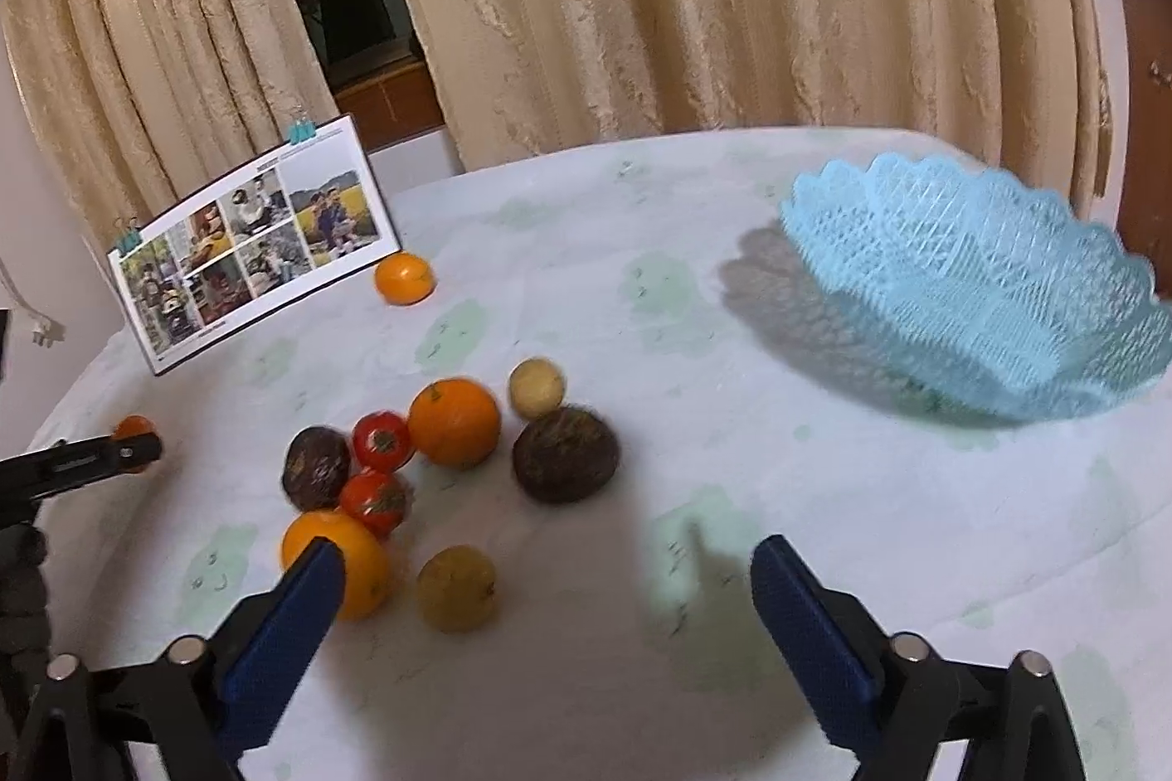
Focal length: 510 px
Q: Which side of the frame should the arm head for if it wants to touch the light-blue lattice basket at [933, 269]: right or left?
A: right
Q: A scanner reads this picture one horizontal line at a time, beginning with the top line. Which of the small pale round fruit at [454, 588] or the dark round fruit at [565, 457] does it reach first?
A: the dark round fruit
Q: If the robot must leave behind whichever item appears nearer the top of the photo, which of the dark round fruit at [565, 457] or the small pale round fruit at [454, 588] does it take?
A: the small pale round fruit
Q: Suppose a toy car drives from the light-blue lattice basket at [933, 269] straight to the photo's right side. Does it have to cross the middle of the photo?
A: no
